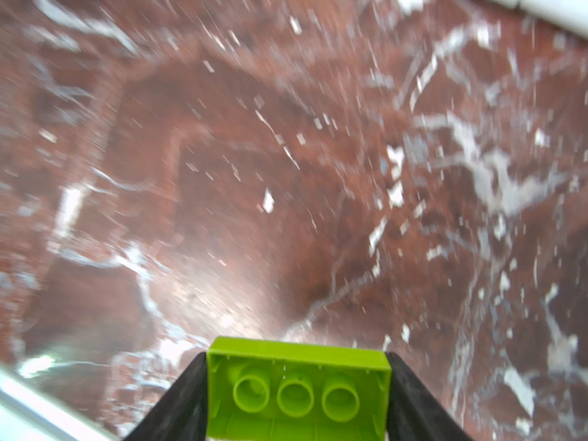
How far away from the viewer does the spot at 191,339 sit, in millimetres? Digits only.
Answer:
166
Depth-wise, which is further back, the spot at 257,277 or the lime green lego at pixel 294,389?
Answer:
spot at 257,277
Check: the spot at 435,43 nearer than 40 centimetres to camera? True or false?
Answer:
true
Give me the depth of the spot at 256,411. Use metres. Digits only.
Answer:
0.08
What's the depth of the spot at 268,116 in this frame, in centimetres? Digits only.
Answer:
17
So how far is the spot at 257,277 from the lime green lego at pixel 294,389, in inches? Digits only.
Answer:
3
